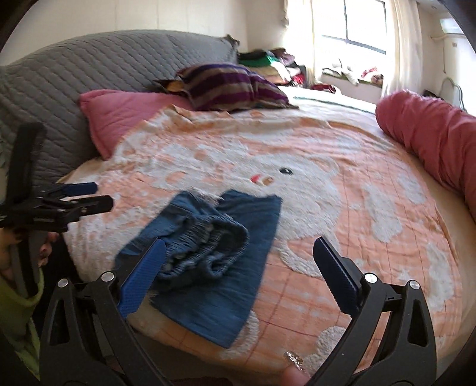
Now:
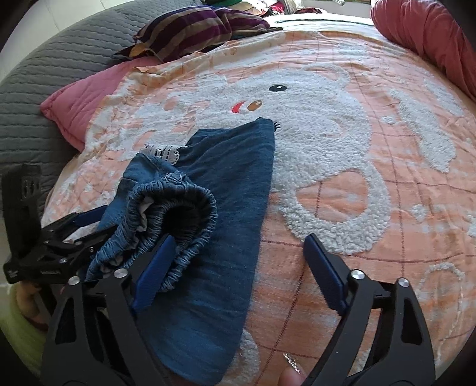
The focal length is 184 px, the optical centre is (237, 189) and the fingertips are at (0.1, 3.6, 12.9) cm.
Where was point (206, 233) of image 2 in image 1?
[241, 250]
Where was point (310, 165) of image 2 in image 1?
[297, 228]
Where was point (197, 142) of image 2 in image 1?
[231, 199]
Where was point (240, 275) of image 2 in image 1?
[256, 276]
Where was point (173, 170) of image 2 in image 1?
[219, 212]
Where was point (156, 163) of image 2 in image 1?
[203, 203]
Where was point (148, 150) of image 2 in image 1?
[192, 191]
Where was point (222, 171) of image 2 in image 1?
[247, 221]
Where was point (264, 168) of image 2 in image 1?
[273, 225]
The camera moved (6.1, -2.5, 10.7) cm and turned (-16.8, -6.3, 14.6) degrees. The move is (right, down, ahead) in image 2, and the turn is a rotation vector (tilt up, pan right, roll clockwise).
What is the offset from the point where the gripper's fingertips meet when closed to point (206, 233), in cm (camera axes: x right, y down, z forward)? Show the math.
In image 1: (241, 250)
Lens distortion: small
Without the rotation = (241, 250) rotated by (16.8, 6.3, -14.6) degrees = (269, 189)
Parallax in x = 269 - 206 = 63 px
Pixels from centre = 269 - 237 = 32 px
Depth = (focal length * move right - pixels from centre * move ahead) / parallax = (184 * 6.1 - 32 * 10.7) / 63 = (1122.4 - 342.4) / 63 = 780 / 63 = 12.4 cm
Right of the camera: about -2.1 cm
Down from the camera: about 3.1 cm
Offset = (right, down, depth) - fingertips = (-2.1, 3.1, 12.4) - (0.1, 3.6, 12.9) = (-2.2, -0.5, -0.5) cm
Would closing now pinch that exact spot? maybe
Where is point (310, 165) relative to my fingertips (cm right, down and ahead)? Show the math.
In image 1: (297, 228)
Lens distortion: too large to triangulate
Depth: about 15.7 cm
Right of the camera: about 6.6 cm
Down from the camera: about -2.2 cm
Offset = (right, down, depth) - fingertips = (6.6, -2.2, 15.7) - (0.1, 3.6, 12.9) = (6.5, -5.8, 2.8) cm
Would closing now pinch that exact spot? no
